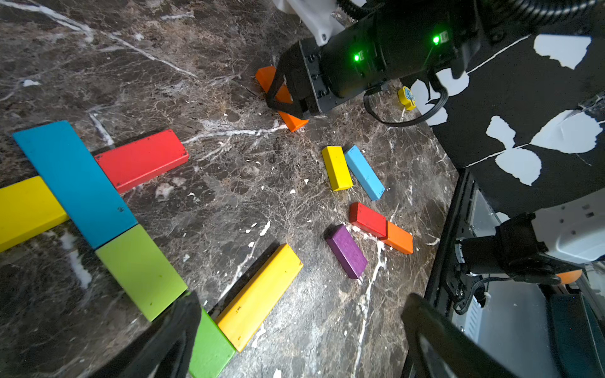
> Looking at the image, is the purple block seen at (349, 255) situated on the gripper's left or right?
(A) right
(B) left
(A)
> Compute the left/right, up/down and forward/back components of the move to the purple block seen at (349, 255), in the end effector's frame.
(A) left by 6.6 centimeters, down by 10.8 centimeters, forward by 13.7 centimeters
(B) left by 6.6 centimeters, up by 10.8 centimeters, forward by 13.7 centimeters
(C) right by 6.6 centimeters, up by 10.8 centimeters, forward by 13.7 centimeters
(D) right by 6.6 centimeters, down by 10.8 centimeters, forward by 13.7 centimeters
(D)
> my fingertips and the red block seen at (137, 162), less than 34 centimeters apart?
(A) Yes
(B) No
(A)
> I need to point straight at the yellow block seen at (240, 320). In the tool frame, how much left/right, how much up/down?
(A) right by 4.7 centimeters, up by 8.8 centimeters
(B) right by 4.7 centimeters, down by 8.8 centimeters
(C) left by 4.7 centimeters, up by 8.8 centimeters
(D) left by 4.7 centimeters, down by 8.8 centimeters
(D)
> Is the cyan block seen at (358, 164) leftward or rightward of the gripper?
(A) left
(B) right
(B)
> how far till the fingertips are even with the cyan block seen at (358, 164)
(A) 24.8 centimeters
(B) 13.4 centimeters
(A)
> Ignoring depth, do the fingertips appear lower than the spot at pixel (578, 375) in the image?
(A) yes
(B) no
(B)
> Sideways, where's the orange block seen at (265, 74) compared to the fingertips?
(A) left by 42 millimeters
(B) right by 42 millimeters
(A)
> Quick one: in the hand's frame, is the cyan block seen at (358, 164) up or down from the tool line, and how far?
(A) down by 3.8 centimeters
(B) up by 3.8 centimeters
(A)
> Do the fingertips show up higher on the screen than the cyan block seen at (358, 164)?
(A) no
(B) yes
(A)
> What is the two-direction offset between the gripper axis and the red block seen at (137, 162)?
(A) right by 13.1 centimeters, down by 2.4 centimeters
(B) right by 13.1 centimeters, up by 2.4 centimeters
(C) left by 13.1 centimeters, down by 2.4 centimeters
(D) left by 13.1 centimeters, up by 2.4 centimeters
(D)
